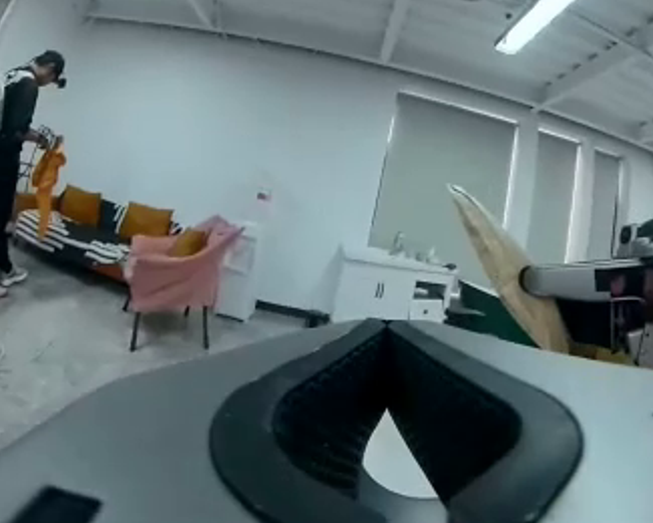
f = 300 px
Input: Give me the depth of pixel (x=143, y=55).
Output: 9.5 ft
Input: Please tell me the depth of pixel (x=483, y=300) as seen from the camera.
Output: 8.6 ft
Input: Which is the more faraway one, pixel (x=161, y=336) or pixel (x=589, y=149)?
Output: pixel (x=589, y=149)
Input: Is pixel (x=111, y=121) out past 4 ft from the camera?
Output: yep
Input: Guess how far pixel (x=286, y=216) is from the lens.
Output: 10.2 ft
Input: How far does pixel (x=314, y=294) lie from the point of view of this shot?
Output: 10.6 ft
